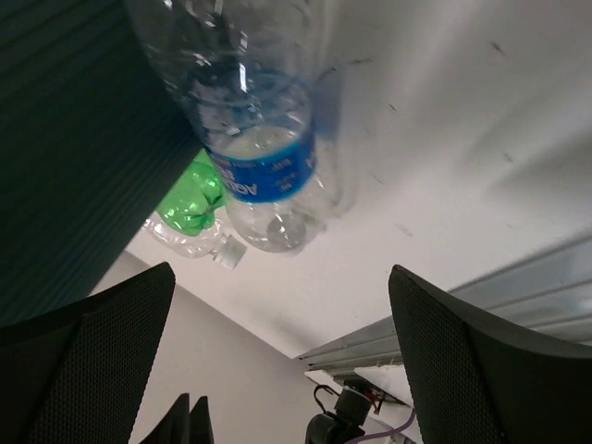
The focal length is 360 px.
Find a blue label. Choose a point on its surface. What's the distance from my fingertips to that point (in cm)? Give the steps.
Where the fingertips would meet: pixel (280, 268), depth ≈ 14.9 cm
Blue label: pixel (272, 178), depth ≈ 17.6 cm
Forward = object depth − fingertip depth = 17.6 − 14.9 = 2.7 cm
Right of the fingertips ≈ -0.5 cm
Down from the fingertips ≈ -4.1 cm
Distance = √(forward² + right² + down²) = √(2.7² + (-0.5)² + (-4.1)²) = 4.9 cm
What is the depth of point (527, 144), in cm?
14.6
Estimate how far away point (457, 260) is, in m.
0.233
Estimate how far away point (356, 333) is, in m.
0.478
